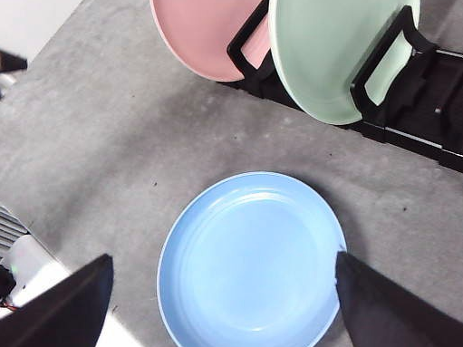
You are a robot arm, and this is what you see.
To get the pale green plate @ (335, 1) more centred, should the arm rotate the camera a bit right? Yes
One statement says the pale green plate @ (335, 1) is right of the image centre; another says it is left. Which should be rejected, the second or the first? The second
